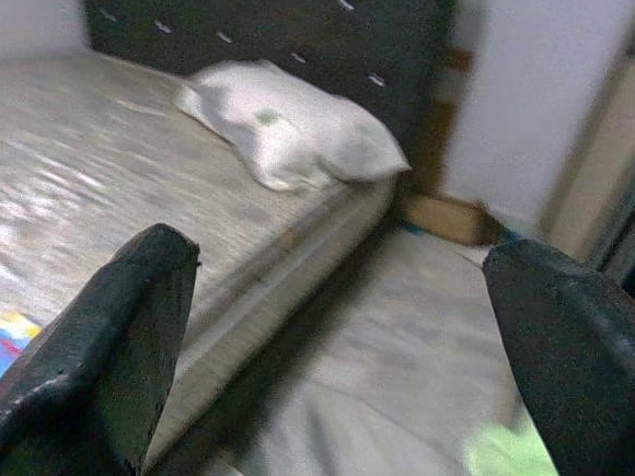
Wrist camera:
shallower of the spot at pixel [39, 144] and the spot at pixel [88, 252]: the spot at pixel [88, 252]
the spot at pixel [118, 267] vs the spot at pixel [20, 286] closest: the spot at pixel [118, 267]
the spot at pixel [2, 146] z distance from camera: 100 cm
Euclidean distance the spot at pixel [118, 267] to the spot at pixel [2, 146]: 117 cm
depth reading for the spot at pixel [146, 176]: 95 cm
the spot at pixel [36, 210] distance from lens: 79 cm
